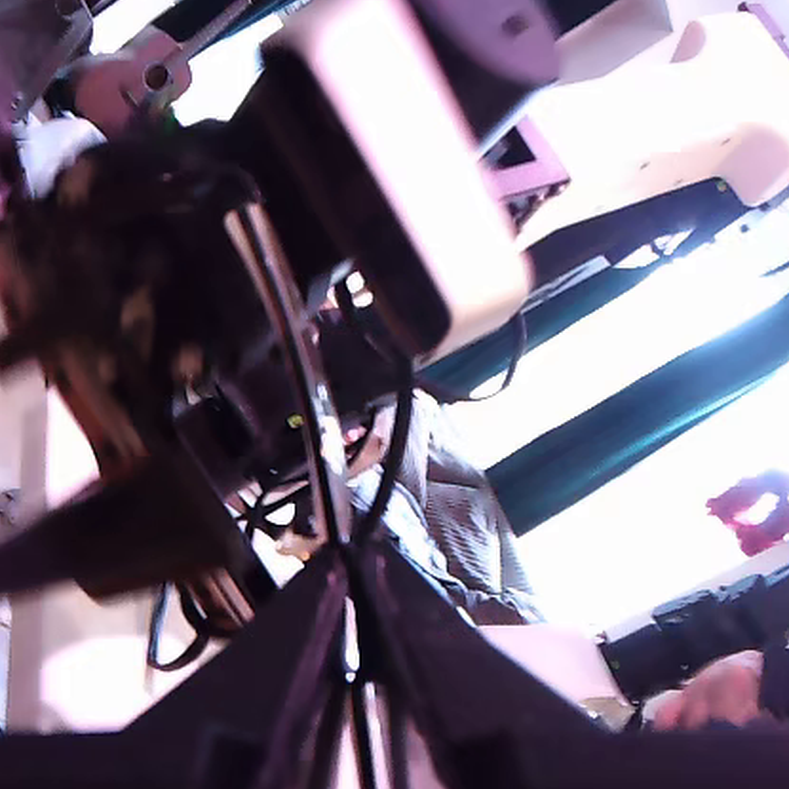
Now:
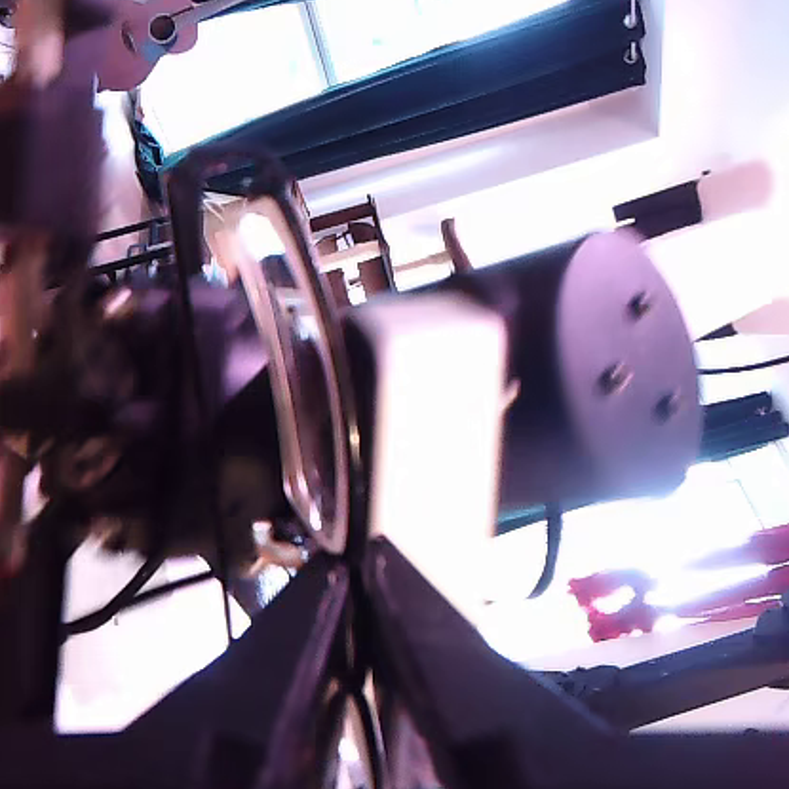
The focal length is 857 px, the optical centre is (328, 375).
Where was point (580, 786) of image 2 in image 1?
on the gripper
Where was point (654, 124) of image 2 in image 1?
[666, 20]
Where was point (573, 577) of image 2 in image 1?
[710, 497]
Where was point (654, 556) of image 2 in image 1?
[785, 452]
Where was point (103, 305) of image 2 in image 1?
moved
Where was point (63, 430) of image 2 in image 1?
moved
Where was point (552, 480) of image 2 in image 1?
moved
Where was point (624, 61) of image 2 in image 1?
out of view
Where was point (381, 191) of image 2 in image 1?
hidden
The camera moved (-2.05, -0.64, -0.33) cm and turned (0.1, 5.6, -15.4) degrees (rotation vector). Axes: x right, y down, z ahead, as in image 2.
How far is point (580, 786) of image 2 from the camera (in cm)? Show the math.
Match in image 1: it moves with the camera, so can't triangulate
Depth by eye ≈ 5.3 cm
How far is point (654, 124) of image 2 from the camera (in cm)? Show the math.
Match in image 1: (666, 20)
Lens distortion: small
Without the rotation = (666, 20) rotated by (-0.1, -5.6, 15.4) degrees = (651, 123)
Parallax in x = 651 - 654 = -3 px, too small to triangulate
Depth by eye ≈ 377.8 cm
